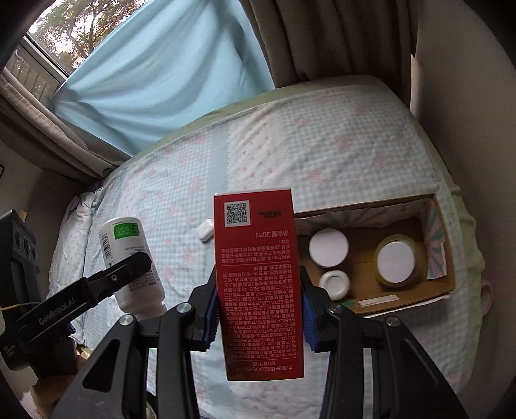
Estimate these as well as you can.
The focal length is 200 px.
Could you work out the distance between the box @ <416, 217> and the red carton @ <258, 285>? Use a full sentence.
The box @ <416, 217> and the red carton @ <258, 285> sit about 397 millimeters from each other.
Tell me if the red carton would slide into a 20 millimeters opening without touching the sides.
no
